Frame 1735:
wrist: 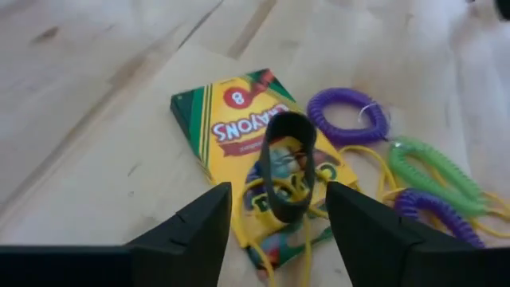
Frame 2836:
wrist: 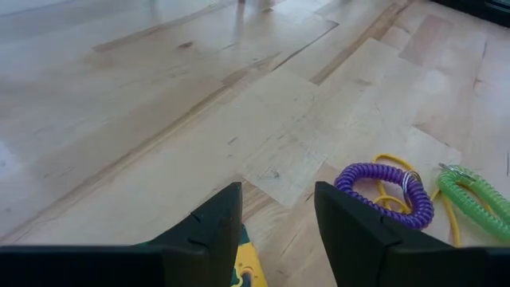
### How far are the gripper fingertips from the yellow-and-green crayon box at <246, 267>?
4 centimetres

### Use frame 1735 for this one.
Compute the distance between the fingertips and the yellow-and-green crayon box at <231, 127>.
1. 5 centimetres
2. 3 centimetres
1. 5 centimetres

